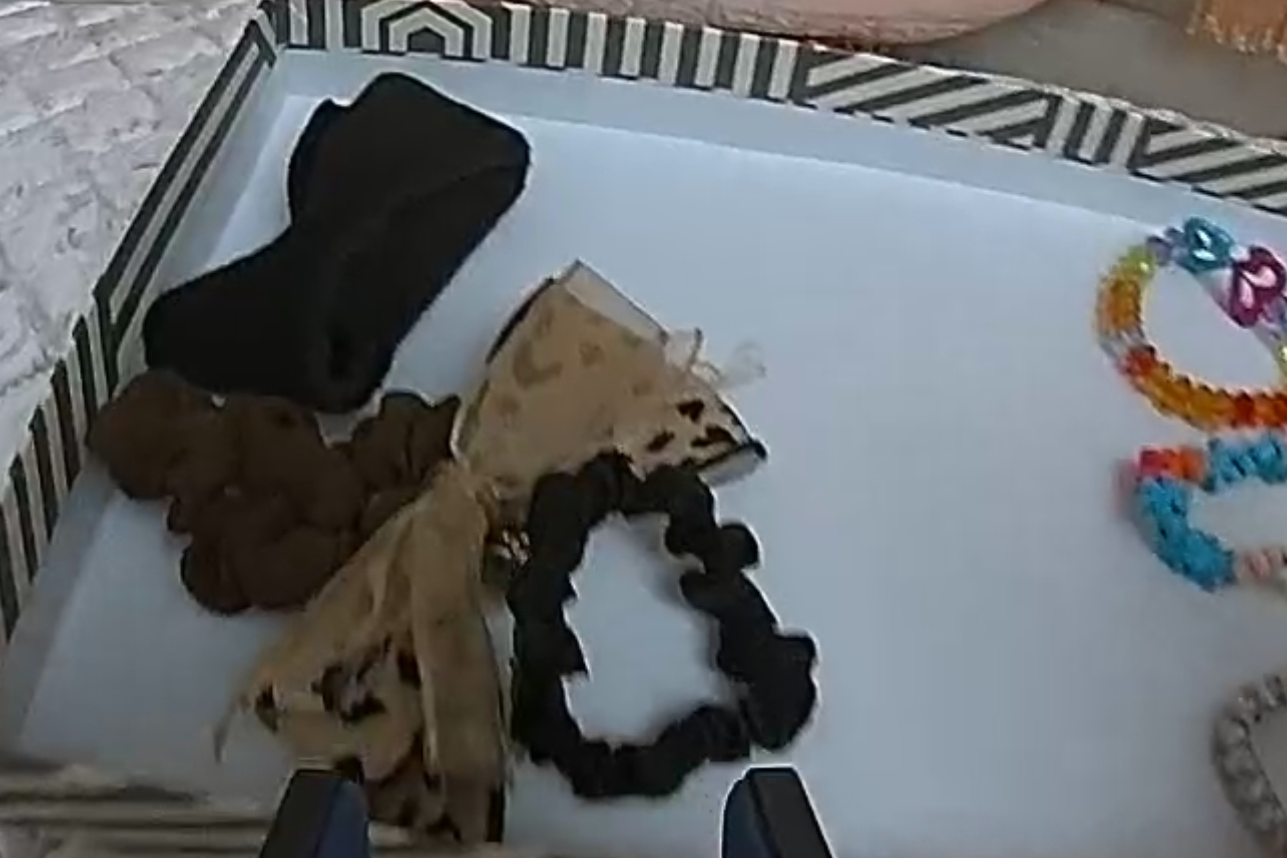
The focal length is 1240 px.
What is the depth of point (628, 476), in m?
0.23
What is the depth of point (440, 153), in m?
0.28
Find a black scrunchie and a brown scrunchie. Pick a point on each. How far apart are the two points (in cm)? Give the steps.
Black scrunchie: at (650, 636), depth ≈ 23.6 cm
Brown scrunchie: at (247, 508), depth ≈ 22.5 cm
Gap across the image ≈ 8.0 cm
Depth gap = 23.6 − 22.5 = 1.1 cm
Straight-line distance = √(gap across the image² + depth gap²) = √(8.0² + 1.1²) = 8.1 cm
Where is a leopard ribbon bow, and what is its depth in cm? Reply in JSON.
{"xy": [466, 546], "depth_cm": 20.5}
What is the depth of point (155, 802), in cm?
17.7
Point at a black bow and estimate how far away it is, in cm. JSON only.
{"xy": [347, 251], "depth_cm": 24.2}
